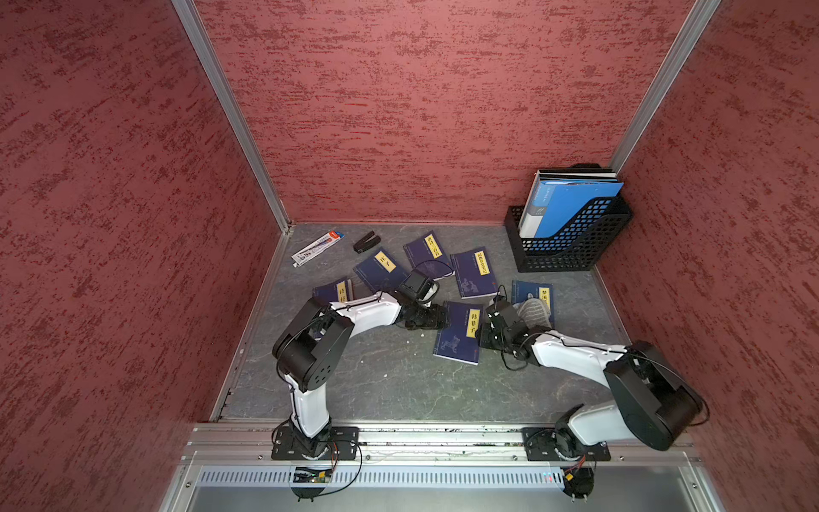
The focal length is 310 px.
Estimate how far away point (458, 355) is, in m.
0.89
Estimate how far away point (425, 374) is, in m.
0.87
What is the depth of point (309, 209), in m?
1.22
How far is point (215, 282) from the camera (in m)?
0.85
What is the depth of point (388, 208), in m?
1.21
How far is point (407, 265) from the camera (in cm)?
110.6
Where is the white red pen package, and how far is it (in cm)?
(329, 238), 116.5 cm
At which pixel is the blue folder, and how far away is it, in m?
(550, 205), 0.958 m
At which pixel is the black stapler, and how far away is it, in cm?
(372, 239), 116.0 cm
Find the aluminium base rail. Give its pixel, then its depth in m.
(211, 475), 0.716 m
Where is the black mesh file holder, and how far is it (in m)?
(557, 248), 1.120 m
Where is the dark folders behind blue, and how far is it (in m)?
(544, 176), 0.942 m
